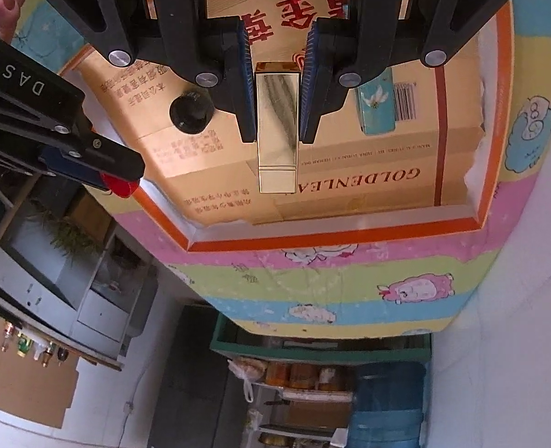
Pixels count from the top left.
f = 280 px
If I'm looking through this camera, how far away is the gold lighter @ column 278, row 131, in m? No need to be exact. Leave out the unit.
0.12

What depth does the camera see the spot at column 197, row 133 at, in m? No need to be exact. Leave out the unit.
0.21

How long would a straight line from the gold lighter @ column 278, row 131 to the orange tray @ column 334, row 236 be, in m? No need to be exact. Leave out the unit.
0.15

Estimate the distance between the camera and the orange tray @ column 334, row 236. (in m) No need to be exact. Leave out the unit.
0.25

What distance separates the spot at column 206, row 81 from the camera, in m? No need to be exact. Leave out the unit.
0.07

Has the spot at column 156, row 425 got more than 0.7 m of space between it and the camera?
Yes

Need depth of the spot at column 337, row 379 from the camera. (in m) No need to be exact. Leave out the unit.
0.90

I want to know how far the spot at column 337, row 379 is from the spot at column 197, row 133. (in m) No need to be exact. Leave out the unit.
0.98

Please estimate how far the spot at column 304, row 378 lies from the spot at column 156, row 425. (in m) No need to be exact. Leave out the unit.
1.59

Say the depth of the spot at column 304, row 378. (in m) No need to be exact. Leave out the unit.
0.94

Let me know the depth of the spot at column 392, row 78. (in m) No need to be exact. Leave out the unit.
0.14

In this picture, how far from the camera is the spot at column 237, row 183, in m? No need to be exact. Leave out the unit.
0.25

